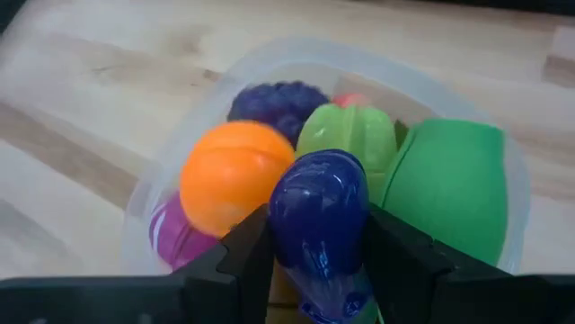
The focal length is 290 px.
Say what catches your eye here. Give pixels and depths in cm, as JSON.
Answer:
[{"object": "blue-purple veggie", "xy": [321, 216], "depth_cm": 8.6}]

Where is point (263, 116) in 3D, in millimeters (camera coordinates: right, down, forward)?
(-13, -25, 157)

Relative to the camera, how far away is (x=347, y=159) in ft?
0.321

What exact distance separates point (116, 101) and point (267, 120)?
0.614 feet

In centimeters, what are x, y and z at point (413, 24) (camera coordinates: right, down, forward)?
(8.9, -9.9, 20.8)

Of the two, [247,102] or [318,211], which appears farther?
[247,102]

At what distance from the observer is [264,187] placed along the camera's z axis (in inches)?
4.43

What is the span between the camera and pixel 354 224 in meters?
0.090

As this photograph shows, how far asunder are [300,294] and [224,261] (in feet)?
0.154

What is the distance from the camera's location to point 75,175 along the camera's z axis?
0.251m

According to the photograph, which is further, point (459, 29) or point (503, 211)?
point (459, 29)

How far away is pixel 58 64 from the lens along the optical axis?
1.020 feet

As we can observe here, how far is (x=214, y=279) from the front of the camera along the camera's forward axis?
0.183 ft

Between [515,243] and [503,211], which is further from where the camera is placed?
[515,243]

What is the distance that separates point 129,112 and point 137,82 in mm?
31

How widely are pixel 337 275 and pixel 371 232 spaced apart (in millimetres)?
18

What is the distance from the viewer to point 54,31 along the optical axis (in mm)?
333

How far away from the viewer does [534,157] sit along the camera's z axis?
0.160 m
